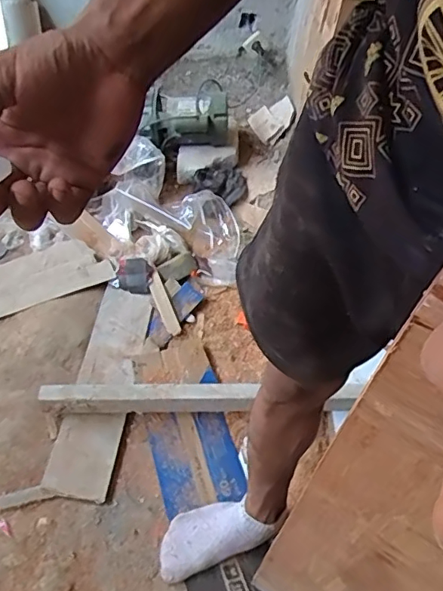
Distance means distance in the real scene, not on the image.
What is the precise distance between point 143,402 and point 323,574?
0.604m

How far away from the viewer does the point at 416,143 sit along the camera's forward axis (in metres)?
0.403

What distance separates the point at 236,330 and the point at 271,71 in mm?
1109

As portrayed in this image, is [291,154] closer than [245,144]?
Yes

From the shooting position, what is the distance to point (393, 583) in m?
0.426

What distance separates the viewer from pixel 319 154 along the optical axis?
1.603ft

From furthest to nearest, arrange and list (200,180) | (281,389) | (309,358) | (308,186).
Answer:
(200,180)
(281,389)
(309,358)
(308,186)

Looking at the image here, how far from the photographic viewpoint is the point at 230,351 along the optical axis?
1281 millimetres

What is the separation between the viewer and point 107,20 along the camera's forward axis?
0.331 meters

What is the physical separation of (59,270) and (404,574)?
44.13 inches

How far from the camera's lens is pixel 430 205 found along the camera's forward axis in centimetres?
41.3

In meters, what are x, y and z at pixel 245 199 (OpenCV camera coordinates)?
(0.071, -0.290, 1.605)

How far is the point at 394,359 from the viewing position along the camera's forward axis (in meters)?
0.230

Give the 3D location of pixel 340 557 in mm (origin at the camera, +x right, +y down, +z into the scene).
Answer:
(104, 230, 464)

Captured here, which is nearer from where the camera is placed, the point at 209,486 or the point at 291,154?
the point at 291,154

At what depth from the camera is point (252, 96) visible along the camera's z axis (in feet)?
6.214

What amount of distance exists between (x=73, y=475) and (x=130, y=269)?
561 millimetres

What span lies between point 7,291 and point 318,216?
102.2cm

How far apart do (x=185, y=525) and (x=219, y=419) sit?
24.4 cm

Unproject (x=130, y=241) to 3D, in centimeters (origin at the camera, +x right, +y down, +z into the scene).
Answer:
(-25.2, -15.0, 144.4)

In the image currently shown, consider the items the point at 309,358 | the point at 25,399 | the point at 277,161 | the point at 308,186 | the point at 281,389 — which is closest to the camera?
the point at 308,186

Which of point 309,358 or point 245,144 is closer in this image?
point 309,358

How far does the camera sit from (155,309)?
4.288 feet
